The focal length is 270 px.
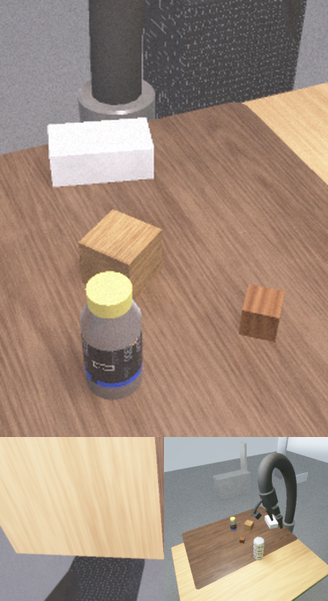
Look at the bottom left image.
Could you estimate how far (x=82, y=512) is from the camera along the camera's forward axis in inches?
14.13

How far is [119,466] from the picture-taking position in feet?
0.979

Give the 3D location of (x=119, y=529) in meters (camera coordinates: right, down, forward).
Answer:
(0.050, 0.013, 0.355)

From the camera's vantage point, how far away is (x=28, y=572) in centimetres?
217.5

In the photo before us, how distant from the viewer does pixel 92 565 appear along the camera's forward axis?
4.687ft

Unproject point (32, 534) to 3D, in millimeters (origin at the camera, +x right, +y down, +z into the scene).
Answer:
(-71, 24, 419)

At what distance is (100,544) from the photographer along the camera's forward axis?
1.264 feet

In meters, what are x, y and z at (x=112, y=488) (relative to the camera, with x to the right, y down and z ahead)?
(0.036, -0.036, 0.319)

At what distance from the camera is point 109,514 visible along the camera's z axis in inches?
13.59

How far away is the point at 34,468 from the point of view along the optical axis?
34.1 centimetres

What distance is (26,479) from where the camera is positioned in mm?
356

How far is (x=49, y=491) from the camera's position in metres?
0.356
